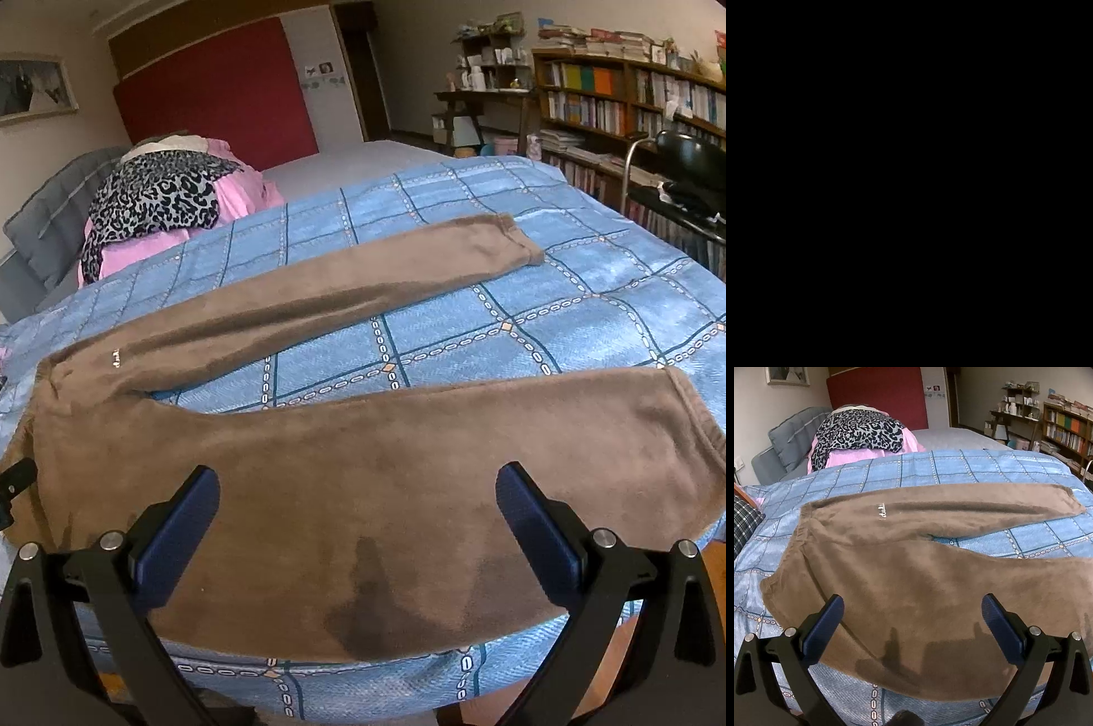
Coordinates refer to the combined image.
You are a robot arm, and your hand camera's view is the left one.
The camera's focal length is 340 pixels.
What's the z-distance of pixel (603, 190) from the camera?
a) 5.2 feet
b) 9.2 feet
a)
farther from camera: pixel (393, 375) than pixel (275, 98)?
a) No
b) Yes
a)
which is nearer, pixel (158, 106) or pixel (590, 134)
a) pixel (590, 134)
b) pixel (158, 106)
a)
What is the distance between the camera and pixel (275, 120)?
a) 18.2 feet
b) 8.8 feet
b)
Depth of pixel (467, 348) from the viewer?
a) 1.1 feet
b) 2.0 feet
a)
